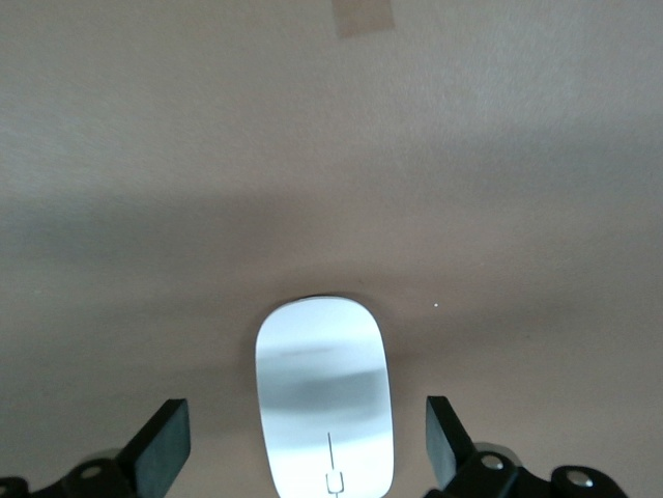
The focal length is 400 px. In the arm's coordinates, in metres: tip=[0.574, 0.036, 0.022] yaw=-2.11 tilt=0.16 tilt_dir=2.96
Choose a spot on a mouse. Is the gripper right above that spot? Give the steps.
Mouse: at (321, 358)
Going straight down, the gripper lands at: (309, 377)
Offset right in the picture ~ 0.005 m
Offset up in the picture ~ 0.009 m
Picture right, in the arm's axes = (cos(yaw), sin(yaw)) = (cos(-2.11), sin(-2.11)) = (-0.513, -0.858)
Picture up, in the arm's axes = (-sin(yaw), cos(yaw)) = (0.858, -0.513)
Move = offset right * picture right + offset up * picture up = 0.005 * (-0.513, -0.858) + 0.009 * (0.858, -0.513) = (0.005, -0.009) m
Goal = tip + move = (0.574, 0.036) + (0.005, -0.009) = (0.579, 0.027) m
Length of the move = sqrt(0.005**2 + (-0.009)**2) = 0.010 m
Lined up (within 0.02 m)? 0.010 < 0.02, so yes
